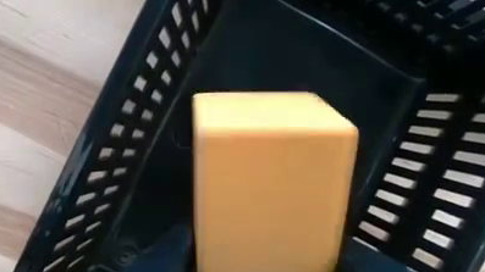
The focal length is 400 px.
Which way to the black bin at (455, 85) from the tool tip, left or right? right
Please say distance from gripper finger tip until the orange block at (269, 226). 1.3 inches
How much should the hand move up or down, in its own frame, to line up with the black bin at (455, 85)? up by 1.4 inches
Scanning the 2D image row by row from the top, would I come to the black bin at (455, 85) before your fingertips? yes
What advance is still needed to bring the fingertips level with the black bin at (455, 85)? 1.8 inches
